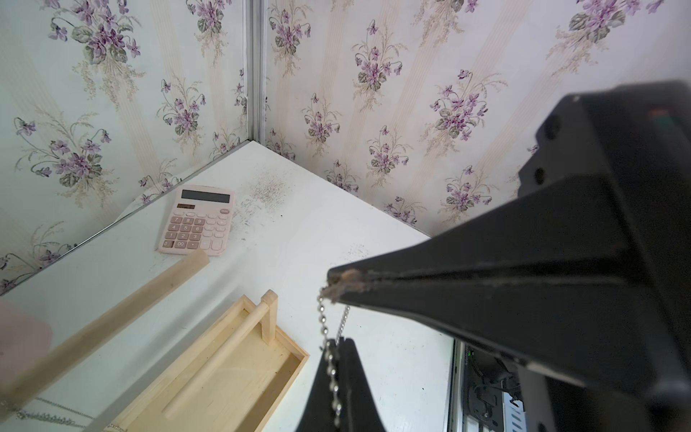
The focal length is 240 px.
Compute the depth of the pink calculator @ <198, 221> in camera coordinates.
0.508 m
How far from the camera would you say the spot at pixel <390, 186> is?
0.730 m
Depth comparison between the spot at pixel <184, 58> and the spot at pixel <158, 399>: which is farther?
the spot at pixel <184, 58>
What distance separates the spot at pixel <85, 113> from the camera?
0.395 m
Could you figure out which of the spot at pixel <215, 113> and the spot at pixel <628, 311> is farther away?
the spot at pixel <215, 113>
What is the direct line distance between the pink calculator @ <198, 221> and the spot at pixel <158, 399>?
0.288 m
